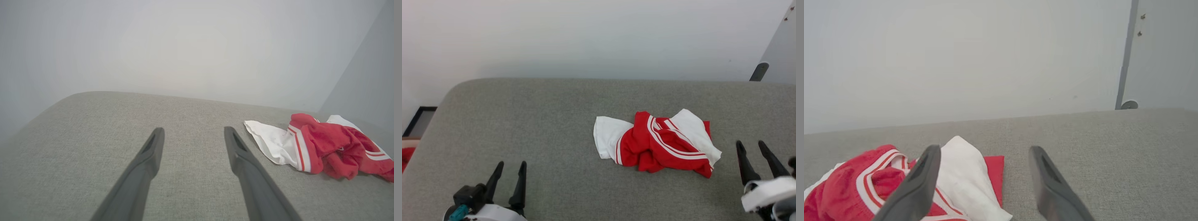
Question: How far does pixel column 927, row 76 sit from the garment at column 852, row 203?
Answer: 0.424 metres

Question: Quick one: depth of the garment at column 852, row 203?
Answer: 0.206 metres

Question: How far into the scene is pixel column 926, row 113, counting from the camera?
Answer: 0.637 metres

